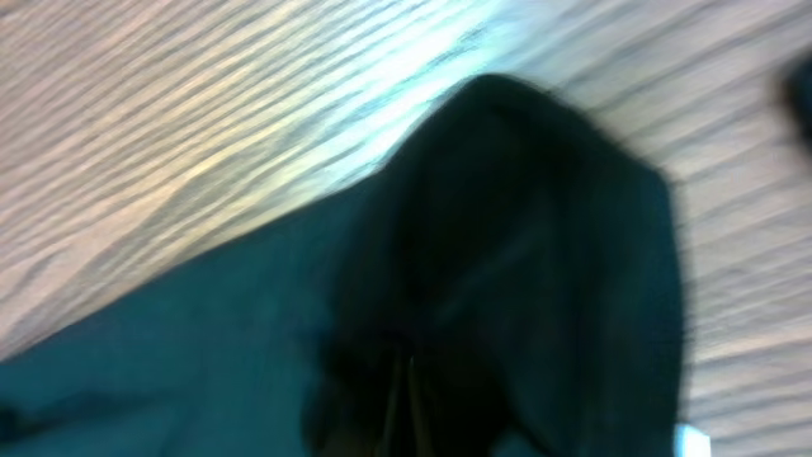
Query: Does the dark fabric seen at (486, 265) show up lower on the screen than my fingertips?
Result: No.
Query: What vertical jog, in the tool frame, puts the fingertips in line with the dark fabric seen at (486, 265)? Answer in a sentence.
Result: In the wrist camera image, the vertical offset of the dark fabric seen at (486, 265) from the gripper's pointing line is 0.3 centimeters up.
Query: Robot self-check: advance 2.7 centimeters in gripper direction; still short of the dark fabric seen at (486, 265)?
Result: yes
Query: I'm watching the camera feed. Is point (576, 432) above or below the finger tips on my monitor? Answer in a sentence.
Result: Point (576, 432) appears below the finger tips in the image.
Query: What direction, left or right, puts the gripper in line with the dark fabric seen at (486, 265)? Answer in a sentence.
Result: Compared with the jaws, the dark fabric seen at (486, 265) is off to the right.
